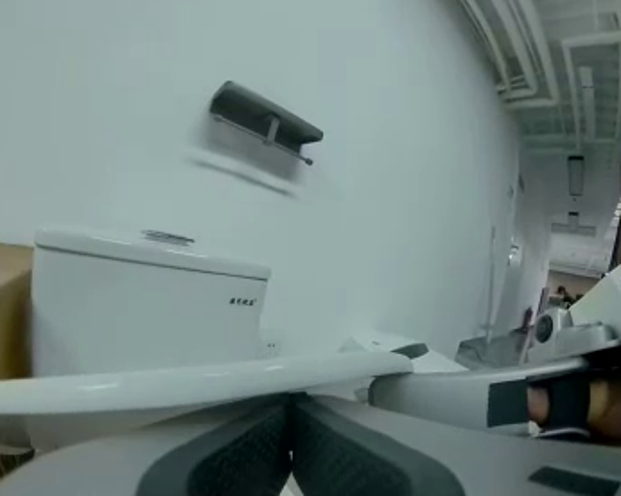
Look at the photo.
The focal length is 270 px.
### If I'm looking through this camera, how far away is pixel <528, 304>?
148.0 inches

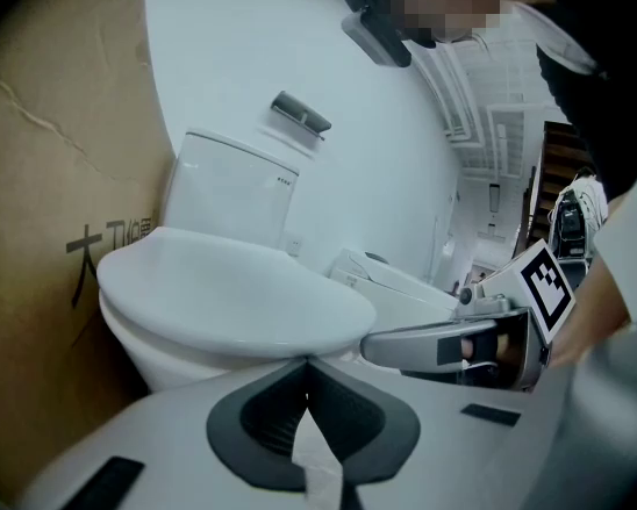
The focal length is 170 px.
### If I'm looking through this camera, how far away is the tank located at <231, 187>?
17.2 inches

